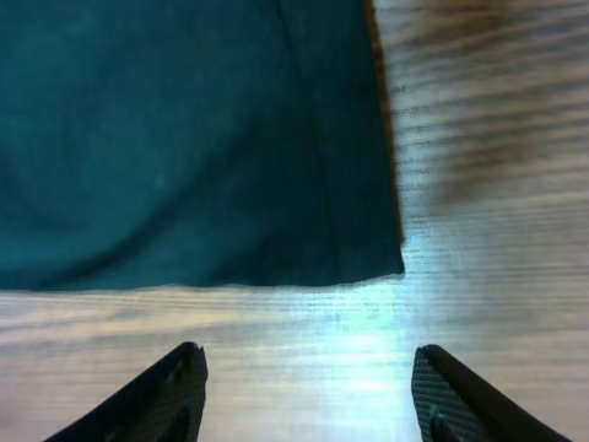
What's the depth of the point at [477, 158] in this frame? Answer in a sentence.
Measured from the camera, the point at [477, 158] is 10.0 cm away.
camera distance: the point at [174, 101] less than the point at [68, 262]?
Yes
Distance of the point at [541, 73] from the lens? Answer in a sentence.
Seen from the camera, the point at [541, 73] lies at a depth of 8.5 cm.
How far into the scene is the point at [312, 100], counting from the camera? Answer in a sentence.
Along the camera's viewing axis, the point at [312, 100] is 10.0 cm out.
Where along the depth axis is the point at [538, 187], counting from the camera? Answer in a sentence.
The depth of the point at [538, 187] is 10.0 cm.
How far apart, point to point, are the point at [538, 187] and the point at [68, 262]? Answer in a sentence.
The point at [538, 187] and the point at [68, 262] are 15.7 cm apart.
What's the depth of the point at [396, 139] in this frame? Answer in a sentence.
The camera is separated from the point at [396, 139] by 10.1 cm.
how far away is the point at [396, 139] from the point at [312, 100]
Answer in a sentence.
A string stretched from the point at [312, 100] to the point at [396, 139] would measure 2.4 cm.
